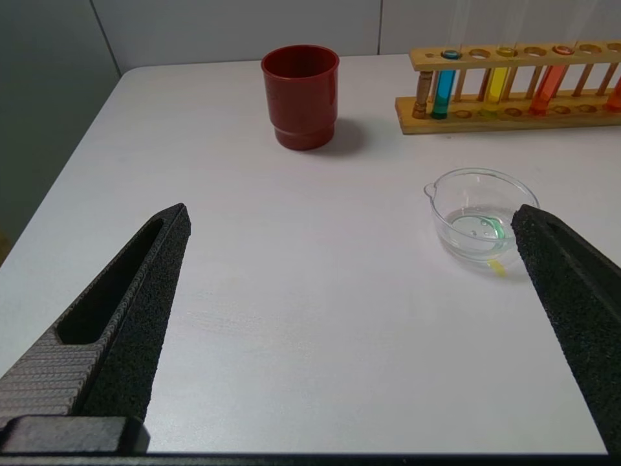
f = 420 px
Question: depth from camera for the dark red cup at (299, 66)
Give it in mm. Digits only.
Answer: 474

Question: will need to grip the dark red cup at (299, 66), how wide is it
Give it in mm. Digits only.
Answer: 73

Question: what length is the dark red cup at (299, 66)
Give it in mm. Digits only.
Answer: 116

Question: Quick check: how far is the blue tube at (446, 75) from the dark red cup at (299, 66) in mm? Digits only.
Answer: 162

